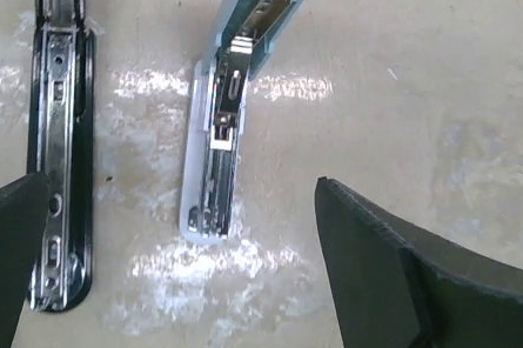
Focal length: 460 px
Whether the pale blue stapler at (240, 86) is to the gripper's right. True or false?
True.
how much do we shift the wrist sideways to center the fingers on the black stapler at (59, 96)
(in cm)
left by 6.3
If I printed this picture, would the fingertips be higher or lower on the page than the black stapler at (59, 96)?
Lower.
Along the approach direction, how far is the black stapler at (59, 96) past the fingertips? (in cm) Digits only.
7.5
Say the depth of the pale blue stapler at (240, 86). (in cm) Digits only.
23.0
